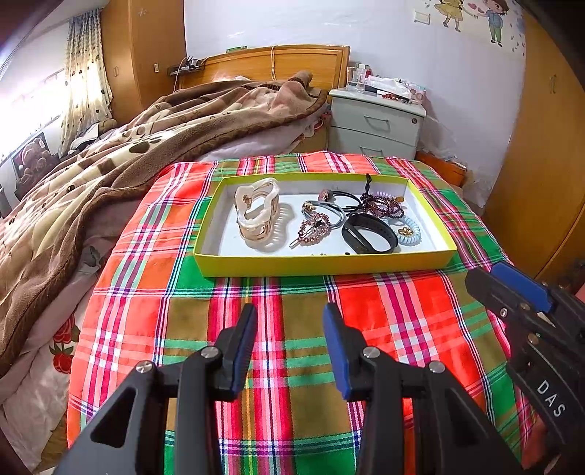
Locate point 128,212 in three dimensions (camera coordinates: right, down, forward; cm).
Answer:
(-34.1, -8.4, 38.5)

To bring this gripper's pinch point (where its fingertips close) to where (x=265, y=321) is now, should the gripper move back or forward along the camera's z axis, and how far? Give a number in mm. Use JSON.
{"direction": "forward", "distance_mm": 57}

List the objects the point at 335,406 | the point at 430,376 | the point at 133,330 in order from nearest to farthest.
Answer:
the point at 430,376
the point at 335,406
the point at 133,330

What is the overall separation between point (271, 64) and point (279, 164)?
4.086ft

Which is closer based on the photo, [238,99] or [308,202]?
[308,202]

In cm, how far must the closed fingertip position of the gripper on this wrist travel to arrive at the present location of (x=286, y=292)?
7.6

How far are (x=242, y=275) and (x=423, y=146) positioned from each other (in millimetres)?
1166

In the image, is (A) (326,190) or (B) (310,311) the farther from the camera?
(A) (326,190)

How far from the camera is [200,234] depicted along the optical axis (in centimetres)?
22.1

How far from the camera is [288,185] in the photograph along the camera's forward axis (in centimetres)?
30.9

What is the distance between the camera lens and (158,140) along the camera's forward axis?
630 millimetres

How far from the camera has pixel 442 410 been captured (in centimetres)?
4.4

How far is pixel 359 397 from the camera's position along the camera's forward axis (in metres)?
0.06

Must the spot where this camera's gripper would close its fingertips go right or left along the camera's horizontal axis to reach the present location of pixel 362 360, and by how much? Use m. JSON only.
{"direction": "right", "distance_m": 0.028}

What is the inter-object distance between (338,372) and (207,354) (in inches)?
2.01

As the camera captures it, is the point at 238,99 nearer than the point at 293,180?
No

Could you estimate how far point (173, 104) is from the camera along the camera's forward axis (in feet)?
3.32

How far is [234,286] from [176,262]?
0.08m

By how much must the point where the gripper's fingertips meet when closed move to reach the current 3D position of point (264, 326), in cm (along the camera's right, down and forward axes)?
(-2.1, 3.0, 5.4)

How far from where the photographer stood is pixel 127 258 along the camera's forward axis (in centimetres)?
23.6

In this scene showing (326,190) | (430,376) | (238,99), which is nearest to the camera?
(430,376)

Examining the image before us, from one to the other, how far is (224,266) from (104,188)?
0.39 metres

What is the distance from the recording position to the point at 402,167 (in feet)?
1.28

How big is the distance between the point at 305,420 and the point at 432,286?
18.2 centimetres

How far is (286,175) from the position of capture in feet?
0.99

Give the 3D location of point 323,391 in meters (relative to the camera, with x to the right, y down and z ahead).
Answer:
(0.026, 0.107, 0.146)

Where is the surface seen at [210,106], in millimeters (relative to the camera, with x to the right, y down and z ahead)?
(-375, -690, 858)
